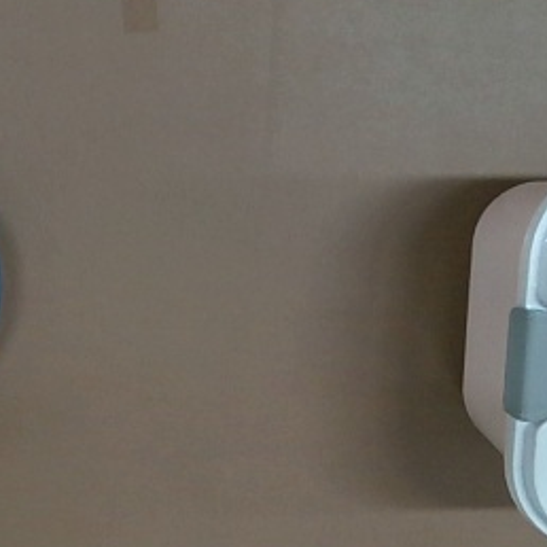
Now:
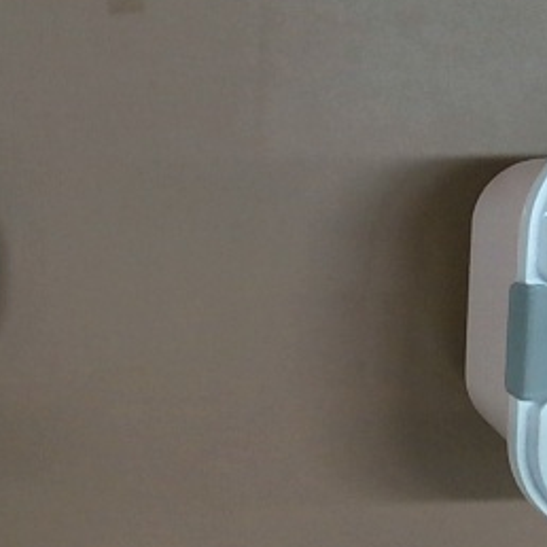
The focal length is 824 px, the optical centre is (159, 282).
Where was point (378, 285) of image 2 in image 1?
[380, 300]
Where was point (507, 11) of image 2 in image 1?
[511, 37]
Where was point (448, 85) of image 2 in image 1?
[452, 108]
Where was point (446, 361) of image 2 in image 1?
[444, 375]
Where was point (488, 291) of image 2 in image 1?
[488, 311]
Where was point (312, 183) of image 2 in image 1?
[319, 201]
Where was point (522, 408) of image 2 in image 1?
[519, 427]
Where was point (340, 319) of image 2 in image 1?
[343, 332]
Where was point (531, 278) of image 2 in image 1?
[530, 303]
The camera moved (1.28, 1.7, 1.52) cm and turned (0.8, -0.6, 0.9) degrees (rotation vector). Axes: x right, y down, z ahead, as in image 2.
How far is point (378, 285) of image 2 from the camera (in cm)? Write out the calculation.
Same point in image 1: (380, 300)
Lens distortion: small
Corrected for the turn = (380, 300) rotated by (-0.8, 0.6, -0.9) degrees = (390, 308)
Parallax in y = 308 - 285 = 23 px
Pixels from centre = 308 - 282 = 26 px
Depth = (focal length · move down - pixels from centre · move ahead) / parallax = (824 · 1.7 - 26 · 1.52) / 23 = (1400.8 - 39.52) / 23 = 1361.28 / 23 = 59.2 cm
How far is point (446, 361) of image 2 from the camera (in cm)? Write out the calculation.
Same point in image 1: (444, 375)
Lens distortion: small
Corrected for the turn = (444, 375) rotated by (-0.8, 0.6, -0.9) degrees = (456, 382)
Parallax in y = 382 - 361 = 21 px
Pixels from centre = 382 - 282 = 100 px
Depth = (focal length · move down - pixels from centre · move ahead) / parallax = (824 · 1.7 - 100 · 1.52) / 21 = (1400.8 - 152) / 21 = 1248.8 / 21 = 59.5 cm
